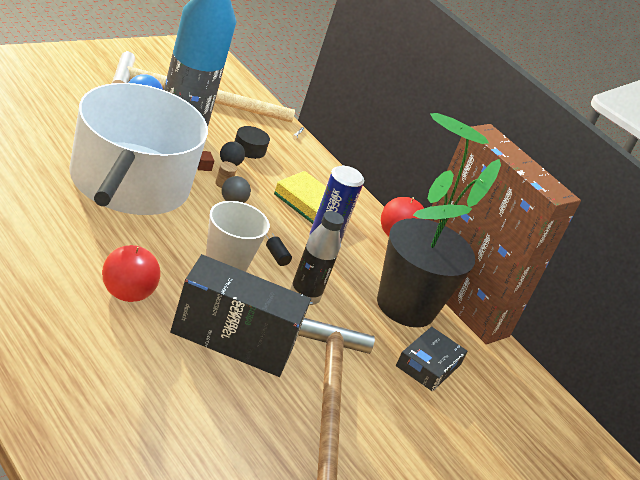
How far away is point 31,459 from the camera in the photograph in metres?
1.28

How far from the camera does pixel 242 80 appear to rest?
2139 mm

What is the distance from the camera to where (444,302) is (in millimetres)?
1662

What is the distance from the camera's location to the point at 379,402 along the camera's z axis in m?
1.53

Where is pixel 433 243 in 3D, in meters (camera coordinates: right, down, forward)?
(0.168, 0.005, 1.640)

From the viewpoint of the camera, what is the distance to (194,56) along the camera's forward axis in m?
1.78

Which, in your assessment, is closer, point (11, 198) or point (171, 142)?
point (11, 198)

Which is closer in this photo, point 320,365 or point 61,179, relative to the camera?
point 320,365

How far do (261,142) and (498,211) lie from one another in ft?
1.58

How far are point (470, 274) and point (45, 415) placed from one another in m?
0.69

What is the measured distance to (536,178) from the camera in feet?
5.23

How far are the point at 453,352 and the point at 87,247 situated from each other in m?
0.55

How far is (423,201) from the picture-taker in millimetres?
2313

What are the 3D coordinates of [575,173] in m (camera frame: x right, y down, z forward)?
(0.459, -0.119, 1.992)

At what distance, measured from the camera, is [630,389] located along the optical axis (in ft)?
6.47

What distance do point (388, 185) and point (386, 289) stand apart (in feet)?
2.47

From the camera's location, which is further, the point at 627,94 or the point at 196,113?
the point at 627,94
